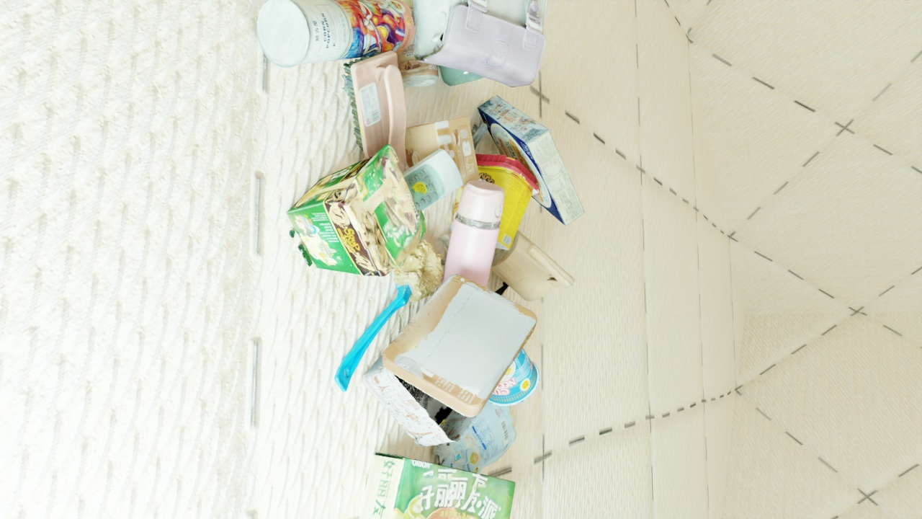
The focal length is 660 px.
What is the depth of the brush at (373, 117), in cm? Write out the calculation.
Edge pixels: (383, 52), (403, 169)
True span parallel to the image plane ≈ 14.4 cm
Span in the image = sqrt((403 - 383)^2 + (169 - 52)^2) = 119 px
Depth = focal length * true span / span in the image = 660 * 14.4 / 119 = 79.9 cm
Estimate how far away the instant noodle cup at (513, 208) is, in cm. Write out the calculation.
Edge pixels: (482, 154), (508, 250)
True span parallel to the image plane ≈ 15.6 cm
Span in the image = sqrt((508 - 482)^2 + (250 - 154)^2) = 99 px
Depth = focal length * true span / span in the image = 660 * 15.6 / 99 = 104.0 cm
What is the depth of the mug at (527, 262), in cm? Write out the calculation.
Edge pixels: (516, 237), (572, 285)
True span parallel to the image plane ≈ 12.2 cm
Span in the image = sqrt((572 - 516)^2 + (285 - 237)^2) = 74 px
Depth = focal length * true span / span in the image = 660 * 12.2 / 74 = 108.8 cm
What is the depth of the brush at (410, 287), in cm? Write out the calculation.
Edge pixels: (441, 257), (334, 379)
True span parallel to the image plane ≈ 21.0 cm
Span in the image = sqrt((441 - 334)^2 + (379 - 257)^2) = 162 px
Depth = focal length * true span / span in the image = 660 * 21.0 / 162 = 85.6 cm
